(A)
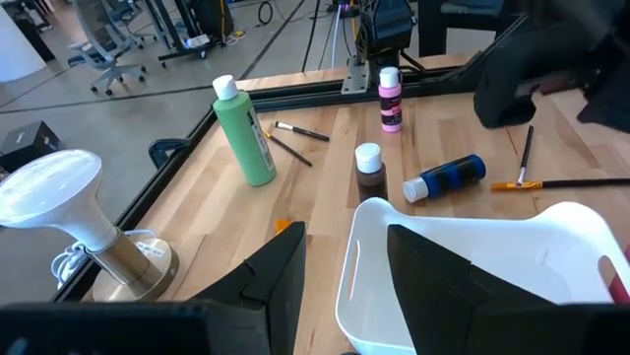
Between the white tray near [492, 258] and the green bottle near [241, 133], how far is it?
33.0 cm
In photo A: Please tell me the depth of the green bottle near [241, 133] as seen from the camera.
42.9 cm
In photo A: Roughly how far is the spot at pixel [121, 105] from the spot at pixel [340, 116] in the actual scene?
329.2 cm
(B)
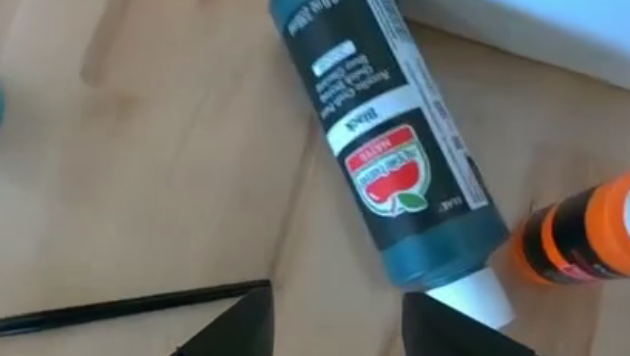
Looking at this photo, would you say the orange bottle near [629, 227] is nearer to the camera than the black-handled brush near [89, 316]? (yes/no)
yes
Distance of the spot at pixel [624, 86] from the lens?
23.7 cm
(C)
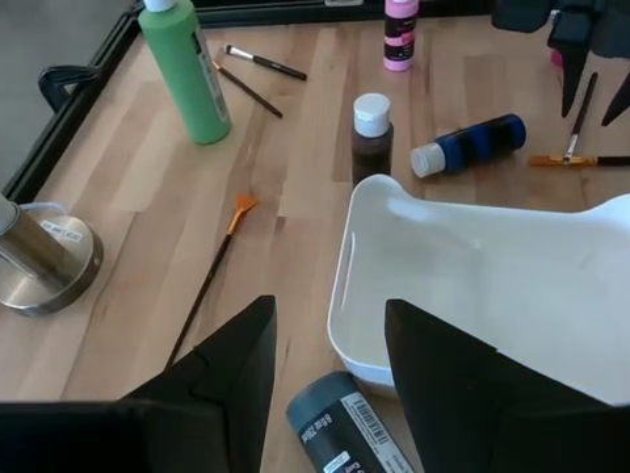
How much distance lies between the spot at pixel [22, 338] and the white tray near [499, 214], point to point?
39.6 cm
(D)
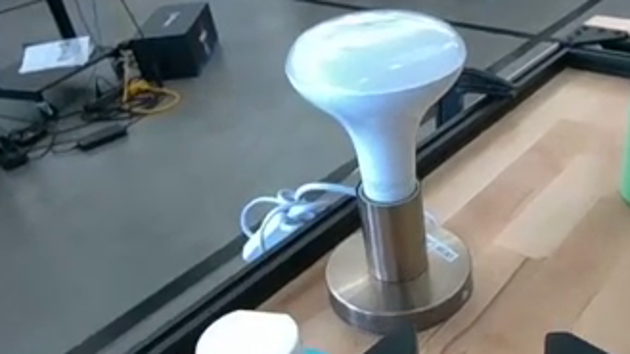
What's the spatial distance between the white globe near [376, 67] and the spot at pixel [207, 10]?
322.7 cm
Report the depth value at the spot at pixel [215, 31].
350.9 cm
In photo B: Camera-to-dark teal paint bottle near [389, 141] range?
18.7 cm
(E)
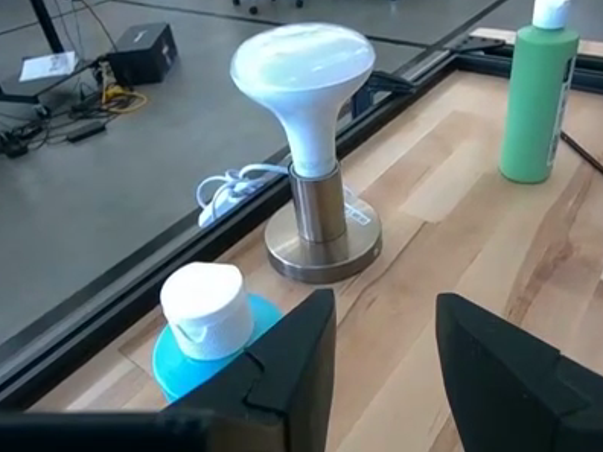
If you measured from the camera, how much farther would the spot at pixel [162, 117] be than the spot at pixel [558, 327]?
228.9 cm
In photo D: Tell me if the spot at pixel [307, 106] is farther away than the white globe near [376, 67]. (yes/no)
yes
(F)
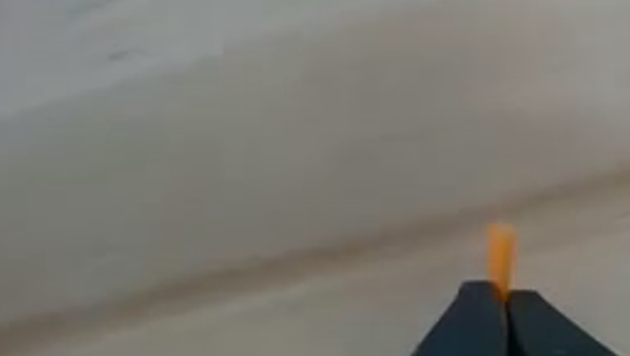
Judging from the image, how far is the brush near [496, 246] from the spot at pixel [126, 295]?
5.5 cm
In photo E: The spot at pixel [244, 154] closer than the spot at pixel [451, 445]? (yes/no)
no
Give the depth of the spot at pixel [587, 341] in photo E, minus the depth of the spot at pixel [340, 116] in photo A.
-28.3 cm
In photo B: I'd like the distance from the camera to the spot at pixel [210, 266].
22.2 cm
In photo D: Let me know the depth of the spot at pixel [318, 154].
232.1 cm
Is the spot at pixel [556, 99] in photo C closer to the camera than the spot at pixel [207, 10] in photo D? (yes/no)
yes
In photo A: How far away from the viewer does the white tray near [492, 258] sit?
31.1 cm
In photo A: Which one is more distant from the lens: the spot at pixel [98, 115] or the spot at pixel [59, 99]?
the spot at pixel [59, 99]
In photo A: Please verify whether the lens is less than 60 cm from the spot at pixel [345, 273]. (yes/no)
yes
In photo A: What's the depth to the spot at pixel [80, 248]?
43.6 cm
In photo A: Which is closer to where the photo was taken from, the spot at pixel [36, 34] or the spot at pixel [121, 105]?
the spot at pixel [121, 105]
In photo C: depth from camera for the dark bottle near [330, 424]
24.3 cm
